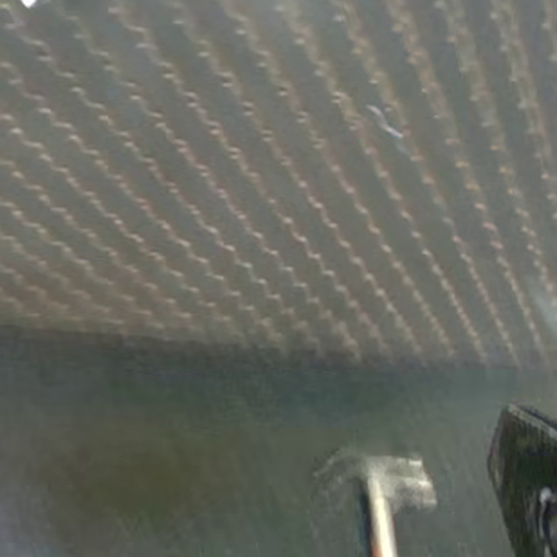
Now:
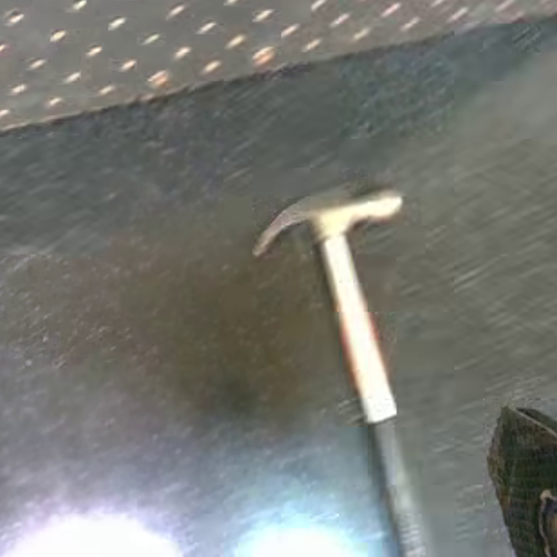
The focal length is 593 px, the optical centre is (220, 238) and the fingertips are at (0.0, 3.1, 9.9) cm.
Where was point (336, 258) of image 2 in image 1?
[381, 514]
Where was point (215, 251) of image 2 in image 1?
[277, 464]
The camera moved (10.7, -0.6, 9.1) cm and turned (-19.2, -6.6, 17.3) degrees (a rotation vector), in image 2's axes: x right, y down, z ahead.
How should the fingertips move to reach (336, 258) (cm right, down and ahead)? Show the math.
Match in image 1: (381, 514)
Lens distortion: small
Corrected for the turn = (381, 514) rotated by (19.2, 6.6, -17.3) degrees = (485, 241)
Shift in x = 485 - 336 = 149 px
Pixels from centre = 485 - 220 = 265 px
Depth = (focal length * move right - pixels from centre * move ahead) / shift = (593 * 10.7 - 265 * 9.1) / 149 = (6345.1 - 2411.5) / 149 = 3933.6 / 149 = 26.4 cm
Right of the camera = (x - centre x) * depth / focal length = (336 - 220) * 26.4 / 593 = 5.2 cm
Down from the camera = (y - centre y) * depth / focal length = (258 - 238) * 26.4 / 593 = 0.9 cm
Offset = (right, down, depth) - fingertips = (5.2, 0.9, 26.4) - (0.0, 3.1, 9.9) = (5.2, -2.2, 16.5) cm
Would the fingertips close on that exact spot? no
